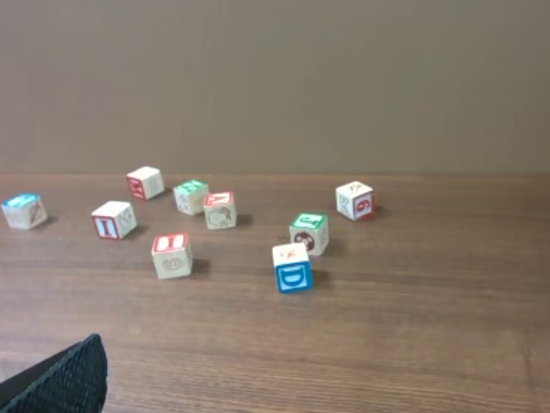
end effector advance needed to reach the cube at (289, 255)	28.4cm.
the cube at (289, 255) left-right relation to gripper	Left.
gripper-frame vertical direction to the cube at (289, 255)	Down.
